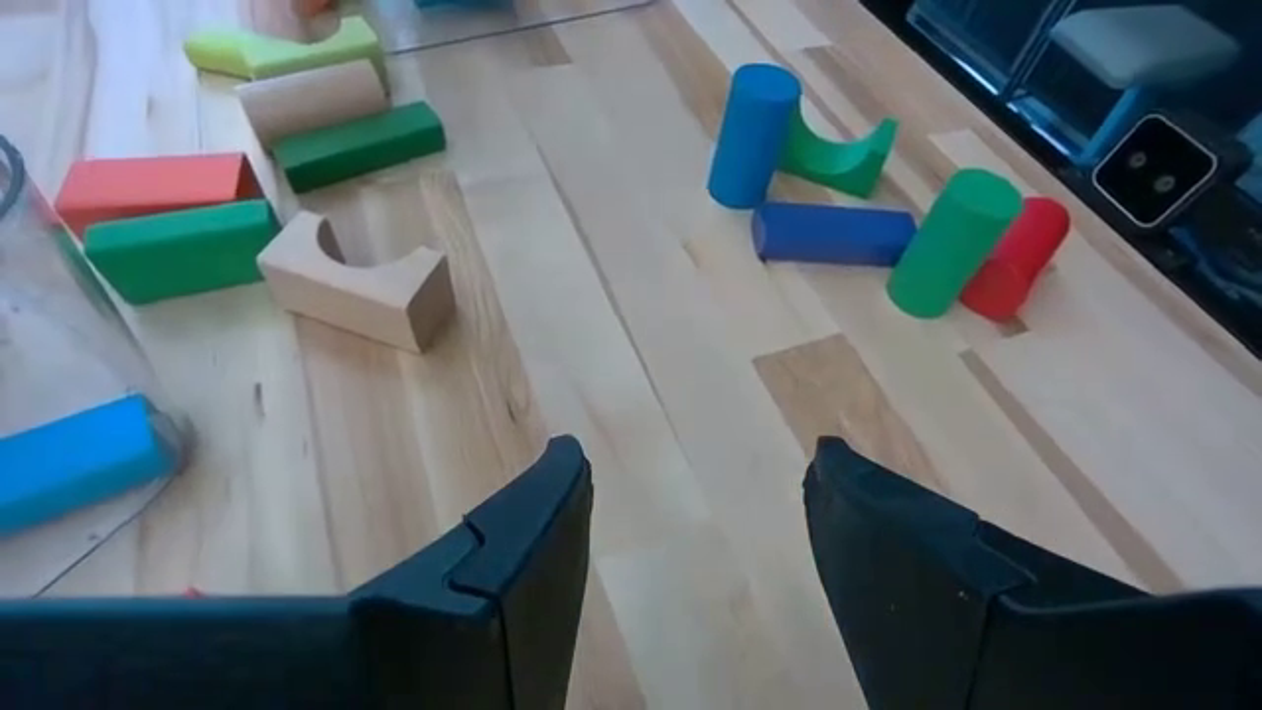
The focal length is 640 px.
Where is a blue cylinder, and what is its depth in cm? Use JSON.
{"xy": [764, 95], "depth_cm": 26.7}
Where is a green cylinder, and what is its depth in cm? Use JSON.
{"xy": [975, 210], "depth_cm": 24.1}
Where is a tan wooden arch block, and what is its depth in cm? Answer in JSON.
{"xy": [387, 302], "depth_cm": 22.3}
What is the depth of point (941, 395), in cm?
26.1
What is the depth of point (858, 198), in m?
0.33
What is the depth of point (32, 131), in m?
0.29
